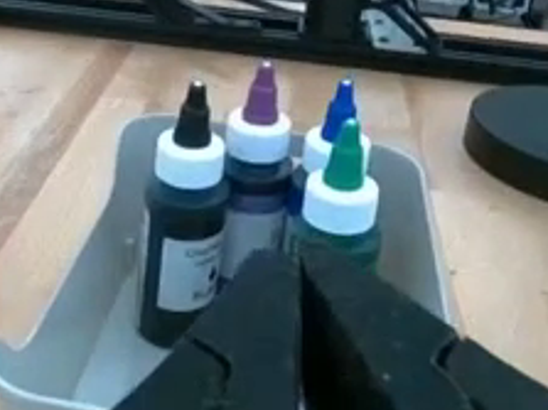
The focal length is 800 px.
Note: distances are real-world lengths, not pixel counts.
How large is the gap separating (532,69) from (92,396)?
51.3cm

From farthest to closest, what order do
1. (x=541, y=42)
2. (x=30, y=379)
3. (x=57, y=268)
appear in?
(x=541, y=42) > (x=57, y=268) > (x=30, y=379)

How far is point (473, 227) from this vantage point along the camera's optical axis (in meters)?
0.486

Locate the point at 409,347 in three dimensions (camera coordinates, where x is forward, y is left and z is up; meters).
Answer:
(0.075, -0.012, -0.013)

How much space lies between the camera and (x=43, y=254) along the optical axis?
408 millimetres

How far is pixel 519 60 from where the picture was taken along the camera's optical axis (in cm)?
70.9

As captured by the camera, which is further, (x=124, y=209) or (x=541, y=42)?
(x=541, y=42)

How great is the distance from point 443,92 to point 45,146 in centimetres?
33.3

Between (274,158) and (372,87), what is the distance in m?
0.343

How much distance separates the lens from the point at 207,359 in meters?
0.071

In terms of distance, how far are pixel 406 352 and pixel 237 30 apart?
0.642 m

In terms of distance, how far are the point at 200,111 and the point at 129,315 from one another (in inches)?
4.35

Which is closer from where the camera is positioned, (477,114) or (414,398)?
(414,398)

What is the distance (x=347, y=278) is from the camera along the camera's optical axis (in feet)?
0.299

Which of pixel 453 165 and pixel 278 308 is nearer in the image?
pixel 278 308

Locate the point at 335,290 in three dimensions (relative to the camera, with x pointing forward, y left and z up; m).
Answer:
(0.088, -0.006, -0.009)

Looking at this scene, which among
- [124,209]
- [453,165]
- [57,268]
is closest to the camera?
[124,209]

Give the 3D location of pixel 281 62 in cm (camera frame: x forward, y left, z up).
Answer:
(69.0, -0.6, 12.4)

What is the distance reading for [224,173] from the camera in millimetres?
339

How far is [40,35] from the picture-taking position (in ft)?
2.244

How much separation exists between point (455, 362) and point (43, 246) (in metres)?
0.369

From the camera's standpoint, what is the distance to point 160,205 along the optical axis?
1.049ft

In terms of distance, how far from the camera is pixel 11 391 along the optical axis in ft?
0.705
